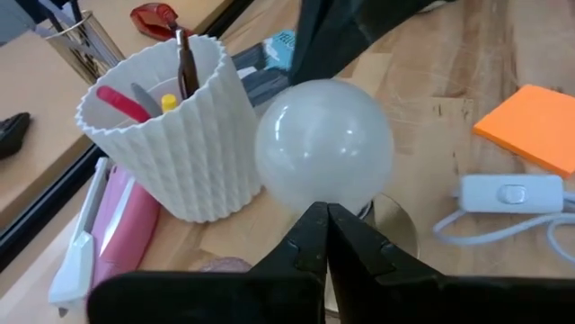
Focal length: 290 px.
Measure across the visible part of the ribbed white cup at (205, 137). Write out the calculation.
Physical size ≈ 15.8 cm
Edge pixels: (124, 60), (260, 189)
Apparent size = √((260 - 124)² + (189 - 60)²) = 187 px
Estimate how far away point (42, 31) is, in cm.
41.0
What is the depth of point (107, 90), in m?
0.186
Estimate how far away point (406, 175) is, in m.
0.246
